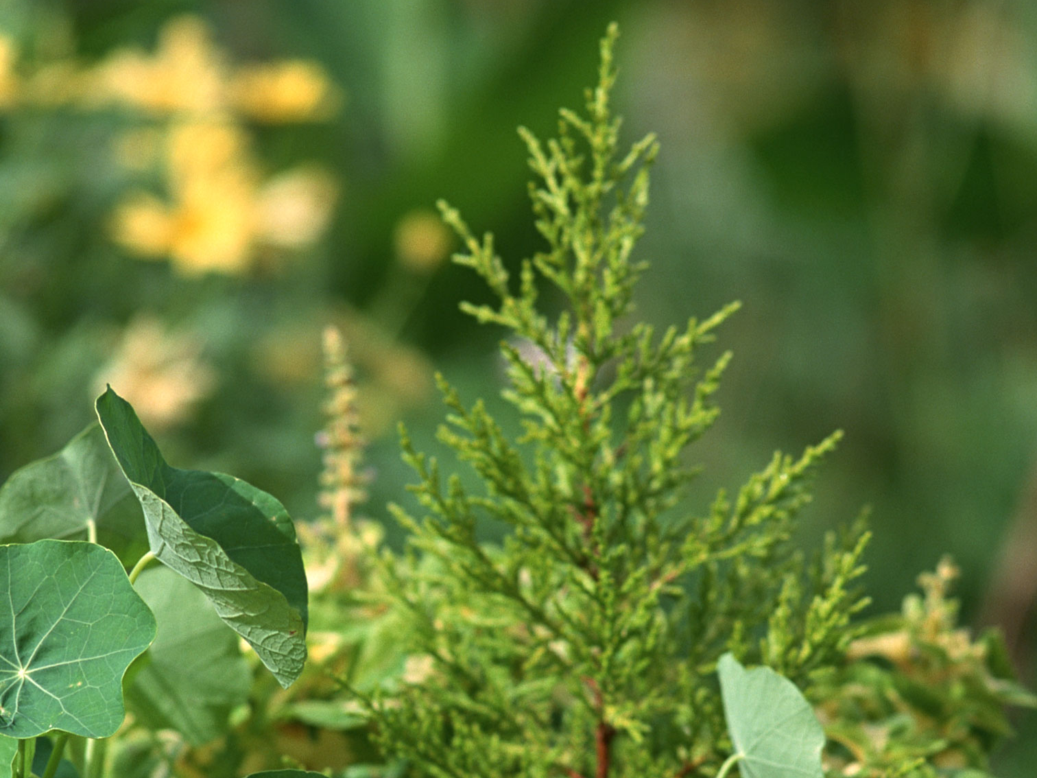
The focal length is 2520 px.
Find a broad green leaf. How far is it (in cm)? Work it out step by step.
Pixel: (219, 540)
Endpoints: (99, 395), (304, 656)
Size in the image = √((304 − 99)² + (656 − 395)²) = 332 px
Real size ≈ 8.7 cm
Depth = focal length × real size / size in the image = 2520 × 8.7 / 332 = 66.0 cm
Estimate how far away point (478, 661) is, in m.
0.81
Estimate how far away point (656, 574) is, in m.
0.80
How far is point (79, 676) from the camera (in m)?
0.67
